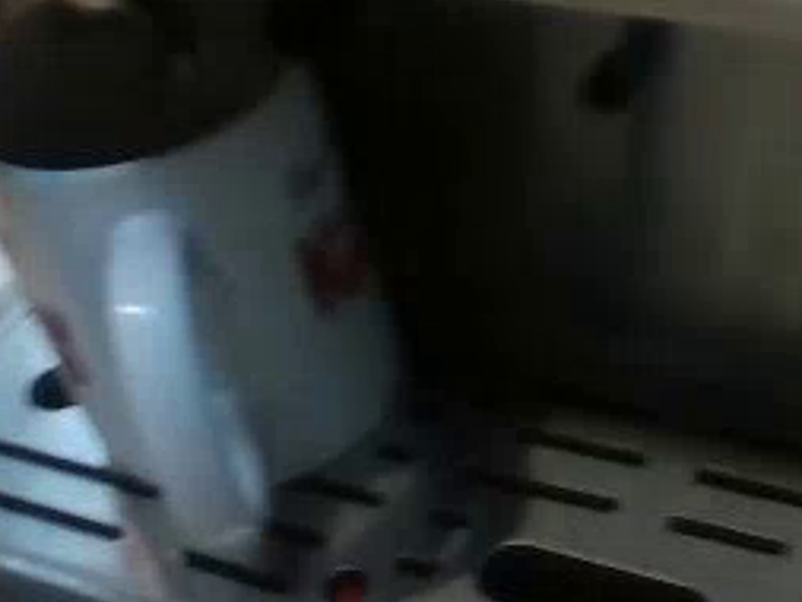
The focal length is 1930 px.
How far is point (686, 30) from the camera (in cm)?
40.1
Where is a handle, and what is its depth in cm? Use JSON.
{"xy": [175, 403], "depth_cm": 39.2}
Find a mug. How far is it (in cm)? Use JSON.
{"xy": [163, 198], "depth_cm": 40.0}
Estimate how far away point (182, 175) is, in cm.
39.9
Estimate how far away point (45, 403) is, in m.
0.511
